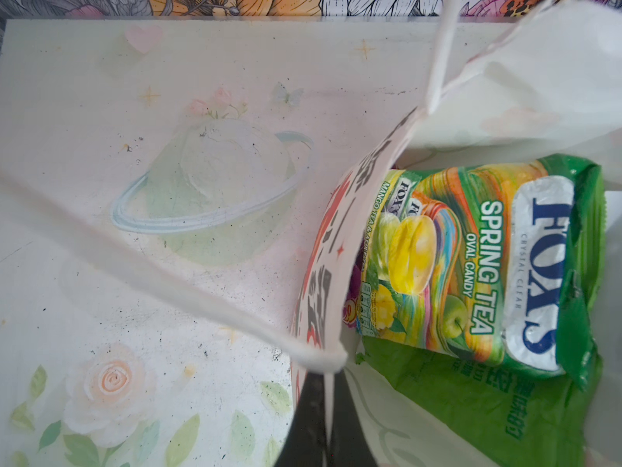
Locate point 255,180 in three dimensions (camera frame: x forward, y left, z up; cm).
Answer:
(36.5, 7.4, 6.8)

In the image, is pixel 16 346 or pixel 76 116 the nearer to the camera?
pixel 16 346

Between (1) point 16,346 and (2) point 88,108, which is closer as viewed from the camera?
(1) point 16,346

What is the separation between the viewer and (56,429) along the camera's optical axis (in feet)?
1.024

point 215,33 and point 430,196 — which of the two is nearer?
point 430,196

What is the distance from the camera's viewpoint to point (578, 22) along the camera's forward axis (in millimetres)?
75

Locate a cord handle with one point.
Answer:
[124,250]

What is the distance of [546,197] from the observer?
12.6 cm

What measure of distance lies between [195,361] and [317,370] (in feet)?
0.968

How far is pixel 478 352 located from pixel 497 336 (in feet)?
0.048

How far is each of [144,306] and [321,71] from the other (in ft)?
1.282

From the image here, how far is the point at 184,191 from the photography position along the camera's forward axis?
1.188 feet

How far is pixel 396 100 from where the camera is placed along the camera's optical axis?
15.45 inches

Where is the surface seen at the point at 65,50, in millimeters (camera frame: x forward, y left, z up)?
(399, 355, 250)

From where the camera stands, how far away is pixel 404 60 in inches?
16.02

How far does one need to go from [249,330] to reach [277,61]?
0.365 metres

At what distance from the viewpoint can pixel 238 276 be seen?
0.342 meters

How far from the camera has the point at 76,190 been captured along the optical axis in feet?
1.183
